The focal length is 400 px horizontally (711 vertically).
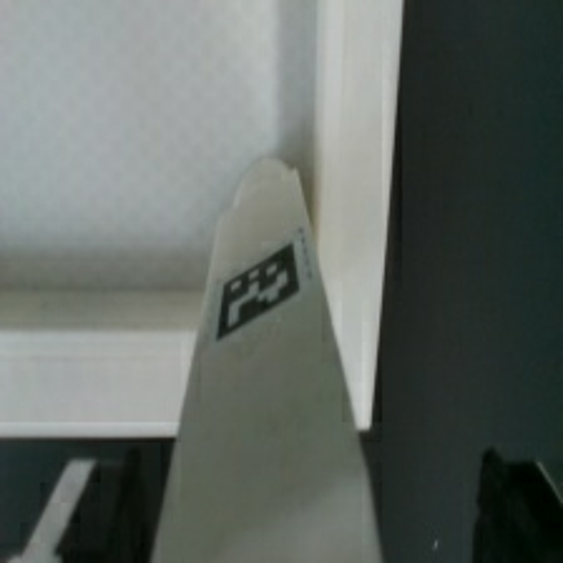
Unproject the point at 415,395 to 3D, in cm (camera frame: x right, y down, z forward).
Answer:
(6.9, 3.5, 20.9)

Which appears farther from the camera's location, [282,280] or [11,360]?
[11,360]

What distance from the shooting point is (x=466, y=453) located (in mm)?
220

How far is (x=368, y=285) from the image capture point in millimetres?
166

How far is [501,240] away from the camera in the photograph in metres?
0.196

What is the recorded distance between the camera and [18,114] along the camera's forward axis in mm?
163

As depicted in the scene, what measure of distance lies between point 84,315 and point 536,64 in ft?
0.685

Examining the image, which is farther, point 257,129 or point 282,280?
point 257,129

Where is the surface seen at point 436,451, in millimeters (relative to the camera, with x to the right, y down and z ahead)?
(82, 54, 218)

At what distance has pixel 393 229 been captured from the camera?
0.623 feet

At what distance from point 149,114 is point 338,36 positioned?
81mm

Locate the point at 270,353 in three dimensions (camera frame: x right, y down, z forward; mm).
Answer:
(-3, 9, 87)

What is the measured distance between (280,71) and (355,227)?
1.95 inches

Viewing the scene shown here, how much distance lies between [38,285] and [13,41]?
58mm

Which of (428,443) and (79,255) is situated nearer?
(79,255)

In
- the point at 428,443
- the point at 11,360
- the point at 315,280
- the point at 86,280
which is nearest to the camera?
the point at 315,280

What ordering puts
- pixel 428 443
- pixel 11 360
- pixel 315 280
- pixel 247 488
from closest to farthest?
pixel 247 488 < pixel 315 280 < pixel 11 360 < pixel 428 443

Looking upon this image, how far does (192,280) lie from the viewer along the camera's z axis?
184 mm

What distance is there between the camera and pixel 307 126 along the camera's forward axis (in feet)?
0.572

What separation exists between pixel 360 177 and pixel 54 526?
12.1 cm

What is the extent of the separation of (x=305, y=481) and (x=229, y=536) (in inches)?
0.50

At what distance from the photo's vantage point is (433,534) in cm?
22.9

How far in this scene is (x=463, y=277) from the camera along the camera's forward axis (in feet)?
0.651
